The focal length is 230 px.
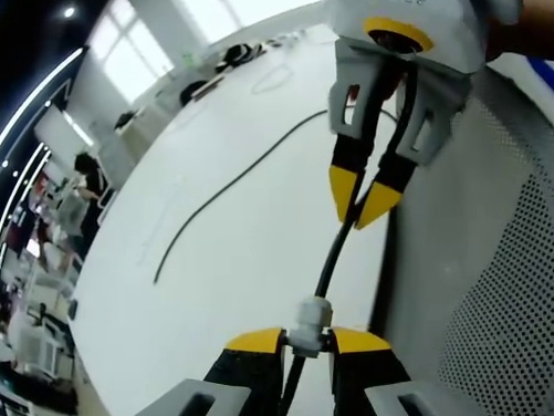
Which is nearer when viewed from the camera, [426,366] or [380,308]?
[426,366]

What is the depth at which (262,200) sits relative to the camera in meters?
0.445

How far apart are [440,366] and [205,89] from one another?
57.98 inches

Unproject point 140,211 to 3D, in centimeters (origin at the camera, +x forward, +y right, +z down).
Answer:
(69.8, -46.3, 0.5)

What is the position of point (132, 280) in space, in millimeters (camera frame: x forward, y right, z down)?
(517, -393, 182)

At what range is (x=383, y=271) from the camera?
273 millimetres

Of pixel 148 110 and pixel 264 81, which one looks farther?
pixel 148 110

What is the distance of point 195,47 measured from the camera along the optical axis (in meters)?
2.092

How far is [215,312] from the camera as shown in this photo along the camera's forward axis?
0.351 meters

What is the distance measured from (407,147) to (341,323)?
0.743ft

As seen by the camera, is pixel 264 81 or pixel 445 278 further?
pixel 264 81

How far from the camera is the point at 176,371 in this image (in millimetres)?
314

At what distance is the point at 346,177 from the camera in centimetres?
15.0

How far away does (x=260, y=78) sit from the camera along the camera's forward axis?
0.927 metres

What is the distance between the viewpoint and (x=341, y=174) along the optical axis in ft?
0.495

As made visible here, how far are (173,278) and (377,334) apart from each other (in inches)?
15.79

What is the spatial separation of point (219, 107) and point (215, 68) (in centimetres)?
73.0
